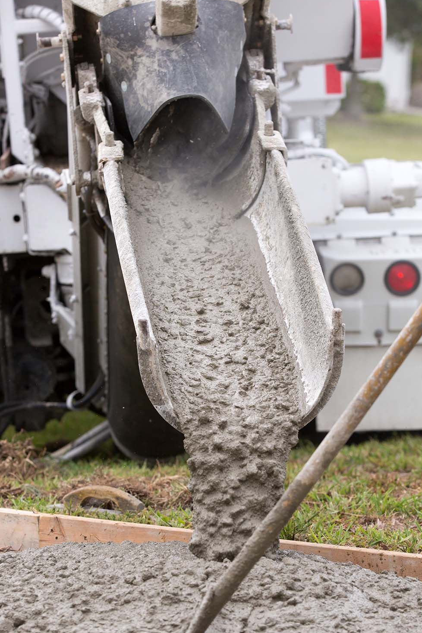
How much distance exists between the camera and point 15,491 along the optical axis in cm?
654

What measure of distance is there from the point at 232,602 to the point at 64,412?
17.3 feet

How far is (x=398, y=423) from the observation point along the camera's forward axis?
27.9 ft

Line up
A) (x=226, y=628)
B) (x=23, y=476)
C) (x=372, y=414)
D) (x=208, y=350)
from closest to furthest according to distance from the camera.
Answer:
(x=226, y=628) < (x=208, y=350) < (x=23, y=476) < (x=372, y=414)

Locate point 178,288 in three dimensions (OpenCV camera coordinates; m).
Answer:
(-0.10, -0.09, 5.47)

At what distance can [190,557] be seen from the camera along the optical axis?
15.4ft

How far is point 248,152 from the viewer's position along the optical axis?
603cm

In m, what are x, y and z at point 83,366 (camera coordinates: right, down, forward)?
(-0.59, 0.23, 8.14)

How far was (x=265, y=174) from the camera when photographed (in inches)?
230

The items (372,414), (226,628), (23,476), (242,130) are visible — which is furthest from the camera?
(372,414)

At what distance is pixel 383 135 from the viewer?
43.5m

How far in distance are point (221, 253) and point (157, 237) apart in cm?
23

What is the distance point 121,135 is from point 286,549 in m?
1.68

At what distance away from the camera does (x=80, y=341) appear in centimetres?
791

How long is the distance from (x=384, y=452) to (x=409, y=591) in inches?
149

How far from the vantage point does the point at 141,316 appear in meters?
4.44

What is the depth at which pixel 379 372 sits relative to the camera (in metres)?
3.88

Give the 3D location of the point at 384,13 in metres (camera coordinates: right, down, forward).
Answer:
(0.83, -1.45, 8.39)

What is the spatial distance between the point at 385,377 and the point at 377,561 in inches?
48.1

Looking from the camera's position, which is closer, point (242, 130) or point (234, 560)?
point (234, 560)

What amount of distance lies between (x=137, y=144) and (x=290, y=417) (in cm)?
158

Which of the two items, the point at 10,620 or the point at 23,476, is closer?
the point at 10,620

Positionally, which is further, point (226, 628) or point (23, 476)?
point (23, 476)
